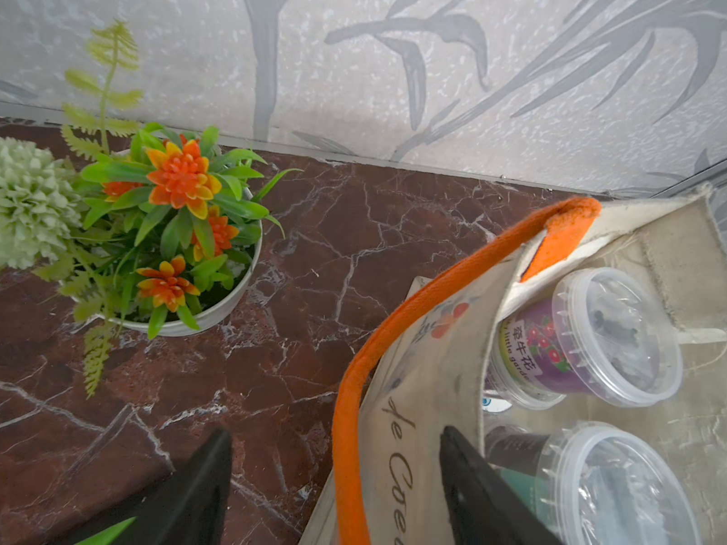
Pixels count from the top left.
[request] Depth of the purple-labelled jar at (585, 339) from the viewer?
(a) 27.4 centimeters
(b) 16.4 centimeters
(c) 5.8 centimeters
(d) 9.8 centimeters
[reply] (b)
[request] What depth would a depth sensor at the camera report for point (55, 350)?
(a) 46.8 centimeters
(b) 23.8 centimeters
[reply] (b)
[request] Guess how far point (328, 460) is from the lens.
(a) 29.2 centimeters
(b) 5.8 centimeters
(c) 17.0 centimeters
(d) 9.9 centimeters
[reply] (a)
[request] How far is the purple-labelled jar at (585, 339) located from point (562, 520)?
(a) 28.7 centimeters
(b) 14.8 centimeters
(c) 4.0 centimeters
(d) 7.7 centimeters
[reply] (d)
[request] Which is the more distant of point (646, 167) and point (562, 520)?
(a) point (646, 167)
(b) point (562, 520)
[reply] (a)
